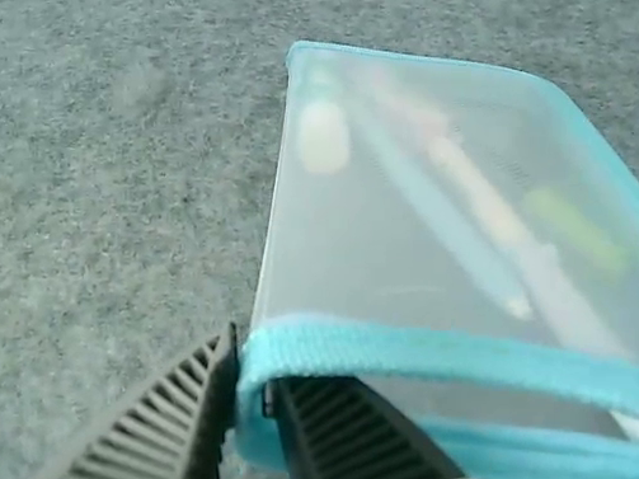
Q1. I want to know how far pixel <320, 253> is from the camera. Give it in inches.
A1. I'd estimate 8.1 in.

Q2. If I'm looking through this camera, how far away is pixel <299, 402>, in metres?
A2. It's roughly 0.104 m from the lens.

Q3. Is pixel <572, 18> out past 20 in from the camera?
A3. no

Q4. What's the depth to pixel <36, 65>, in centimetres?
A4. About 27.7 cm from the camera.

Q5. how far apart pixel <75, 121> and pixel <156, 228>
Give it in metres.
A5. I get 0.072 m.

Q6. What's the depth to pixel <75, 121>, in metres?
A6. It's 0.258 m away.

